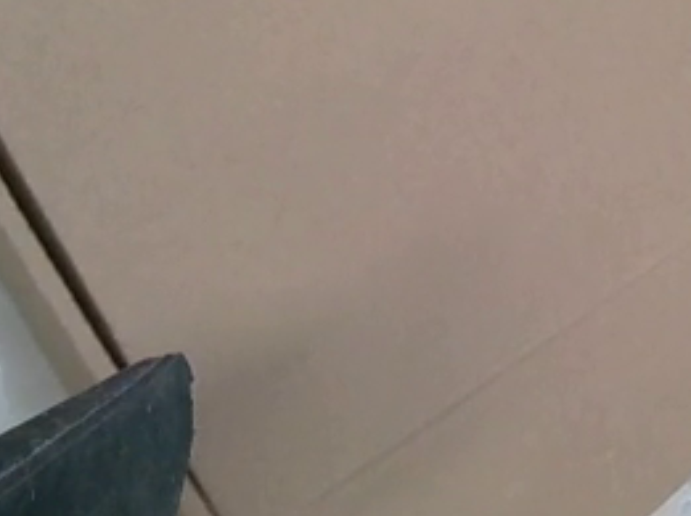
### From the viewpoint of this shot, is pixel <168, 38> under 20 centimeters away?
No

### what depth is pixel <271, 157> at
Approx. 25.5 centimeters

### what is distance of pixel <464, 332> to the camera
Approx. 26.4 centimeters

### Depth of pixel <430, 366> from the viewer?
Approx. 25.9 centimeters

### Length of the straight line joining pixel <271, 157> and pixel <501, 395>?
Approx. 8.3 centimeters

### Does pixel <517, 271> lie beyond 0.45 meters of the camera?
No

